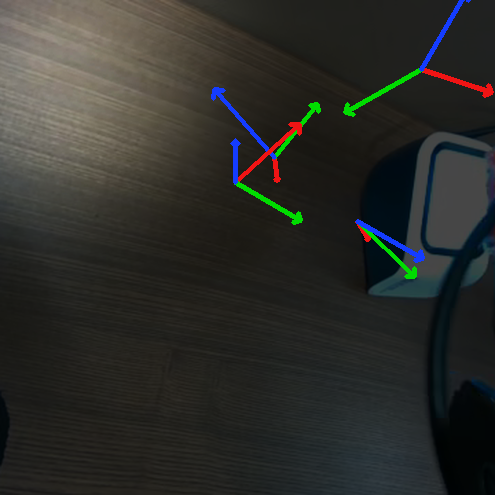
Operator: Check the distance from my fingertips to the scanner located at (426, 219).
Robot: about 28.5 centimetres
